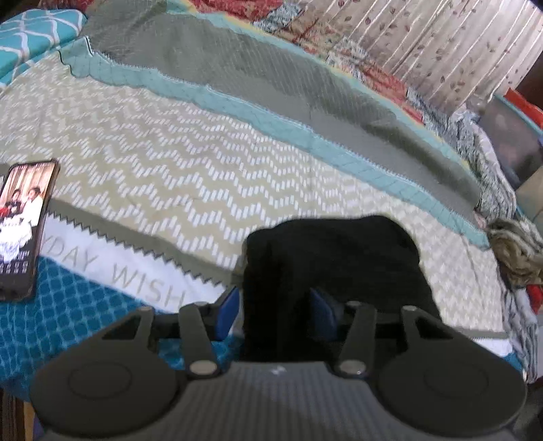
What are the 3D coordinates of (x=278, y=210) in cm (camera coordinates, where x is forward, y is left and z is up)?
(30.5, -0.2, 2.8)

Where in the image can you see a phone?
(23, 227)

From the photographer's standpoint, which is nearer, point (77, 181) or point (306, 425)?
point (306, 425)

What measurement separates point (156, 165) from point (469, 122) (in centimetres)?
146.6

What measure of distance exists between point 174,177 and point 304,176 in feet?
0.63

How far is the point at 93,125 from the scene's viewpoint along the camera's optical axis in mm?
259

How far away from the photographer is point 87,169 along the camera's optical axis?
8.50 inches

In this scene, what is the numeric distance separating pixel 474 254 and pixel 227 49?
801mm

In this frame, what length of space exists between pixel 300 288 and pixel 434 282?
320 millimetres

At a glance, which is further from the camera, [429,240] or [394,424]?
[429,240]

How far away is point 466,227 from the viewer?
0.58m

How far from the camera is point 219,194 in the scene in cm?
27.6

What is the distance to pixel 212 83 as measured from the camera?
1.454 feet

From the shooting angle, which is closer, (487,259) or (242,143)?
(242,143)

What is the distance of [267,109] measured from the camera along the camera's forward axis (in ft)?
1.52

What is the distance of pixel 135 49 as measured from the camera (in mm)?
397

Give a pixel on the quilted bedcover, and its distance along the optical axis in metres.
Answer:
(169,169), 0.265 metres

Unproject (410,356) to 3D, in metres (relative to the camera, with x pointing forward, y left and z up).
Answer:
(0.058, -0.037, -0.034)

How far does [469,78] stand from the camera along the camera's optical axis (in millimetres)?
943
